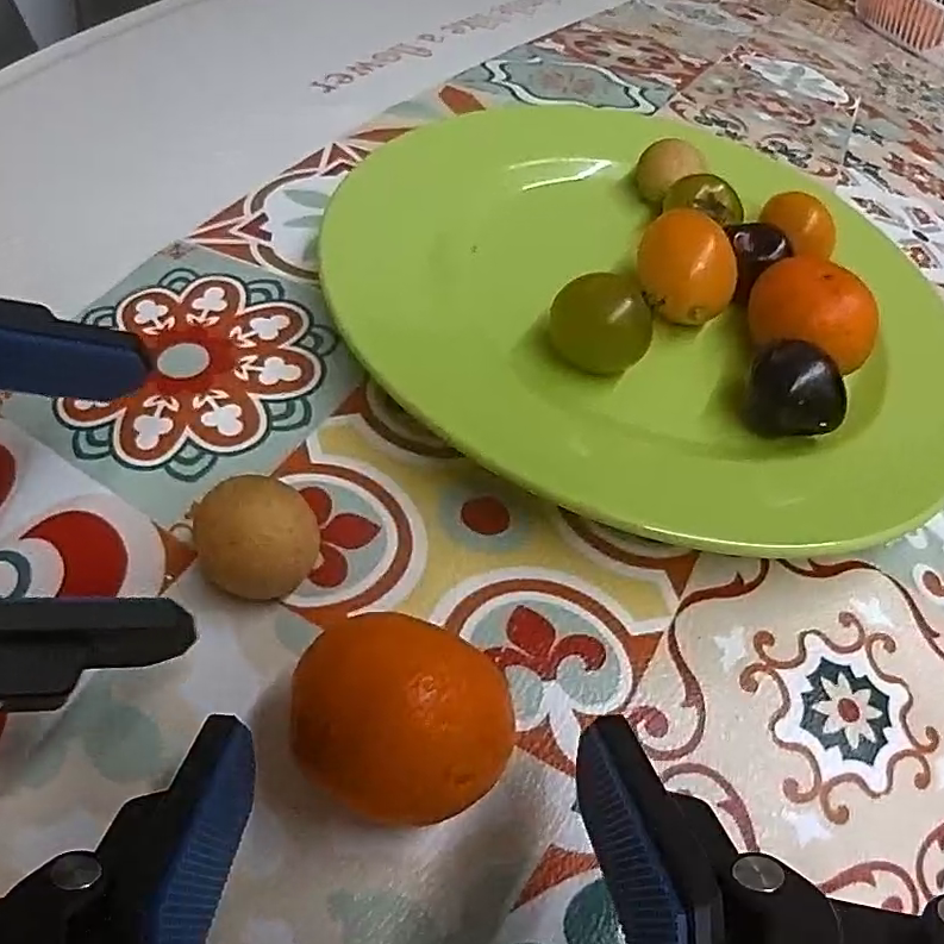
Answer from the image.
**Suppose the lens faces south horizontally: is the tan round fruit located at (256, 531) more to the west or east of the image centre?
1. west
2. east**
2

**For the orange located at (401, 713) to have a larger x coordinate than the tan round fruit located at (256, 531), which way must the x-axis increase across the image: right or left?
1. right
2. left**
1

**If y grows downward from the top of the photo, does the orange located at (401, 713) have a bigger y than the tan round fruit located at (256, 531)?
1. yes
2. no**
1

